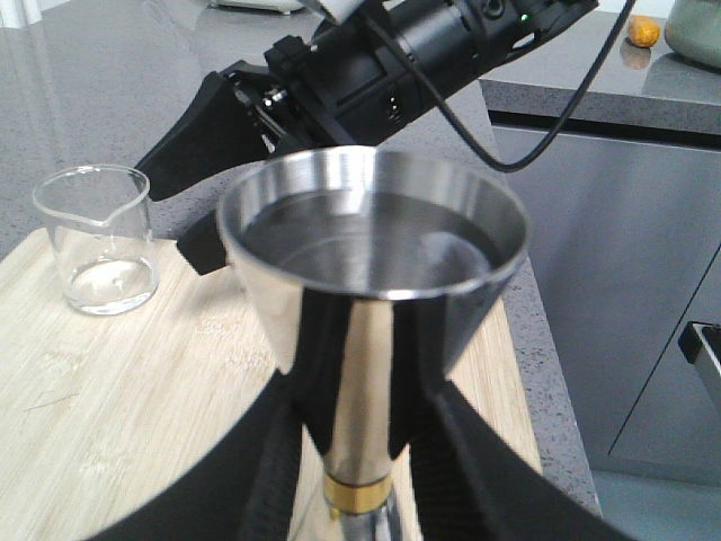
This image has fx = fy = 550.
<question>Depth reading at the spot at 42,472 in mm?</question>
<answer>about 209 mm</answer>
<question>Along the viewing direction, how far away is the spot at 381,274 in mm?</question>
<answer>about 105 mm</answer>
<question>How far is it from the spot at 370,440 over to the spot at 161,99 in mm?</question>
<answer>about 552 mm</answer>
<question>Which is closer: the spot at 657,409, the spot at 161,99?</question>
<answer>the spot at 161,99</answer>
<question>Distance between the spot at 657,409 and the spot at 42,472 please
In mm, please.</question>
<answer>about 1123 mm</answer>
